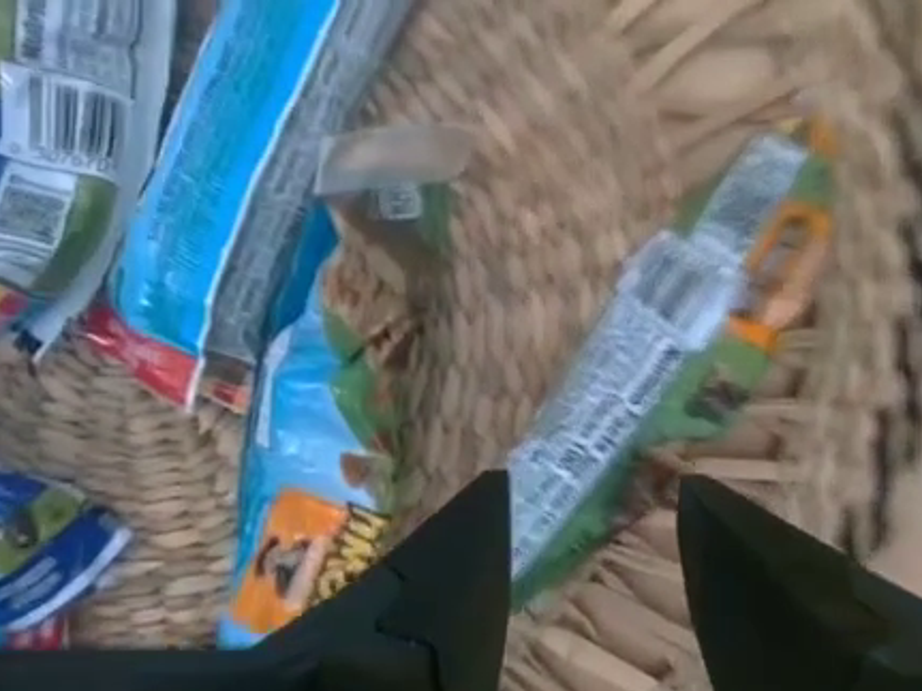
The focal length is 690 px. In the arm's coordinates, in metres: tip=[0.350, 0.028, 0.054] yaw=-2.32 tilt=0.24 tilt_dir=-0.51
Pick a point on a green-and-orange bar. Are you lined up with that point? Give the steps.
Green-and-orange bar: pixel (681, 341)
Spot straight below the gripper: (600, 440)
Error right in the image ~ 0.018 m
Error up in the image ~ 0.022 m
Image right, in the arm's axes = (cos(yaw), sin(yaw)) = (cos(-2.32), sin(-2.32)) = (-0.681, -0.732)
Image up, in the arm's axes = (-sin(yaw), cos(yaw)) = (0.732, -0.681)
Move = error right * image right + error up * image up = 0.018 * (-0.681, -0.732) + 0.022 * (0.732, -0.681) = (0.004, -0.028) m
Goal = tip + move = (0.350, 0.028) + (0.004, -0.028) = (0.354, 0.000) m
Distance to move = sqrt(0.004**2 + (-0.028)**2) = 0.028 m
Lined up (within 0.02 m)? 0.028 >= 0.02, so no
